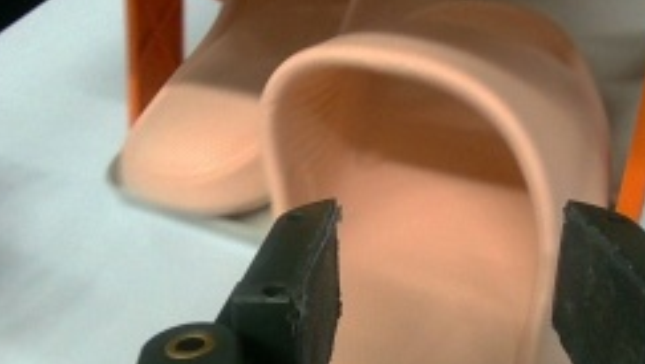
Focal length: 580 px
Q: From this vantage point, how far off is the spot at [33, 179]?
1) 19.5 cm 2) 33.2 cm
A: 2
Q: From this vantage point, how far off is the spot at [617, 25]?
1) 82.7 cm 2) 47.4 cm 3) 27.2 cm 4) 144.2 cm
A: 3
Q: From this vantage point, how far off is the spot at [139, 166]?
1) 8.8 cm 2) 25.1 cm 3) 14.9 cm 4) 5.2 cm
A: 2
Q: From this vantage point, how far off is the spot at [431, 200]?
1) 20.6 cm 2) 41.6 cm
A: 1
Q: From this vantage point, how far off is the spot at [142, 67]?
1) 30.0 cm 2) 15.2 cm
A: 1
Q: From this vantage point, how far off is the spot at [476, 243]?
1) 92.9 cm 2) 42.5 cm 3) 19.4 cm
A: 3
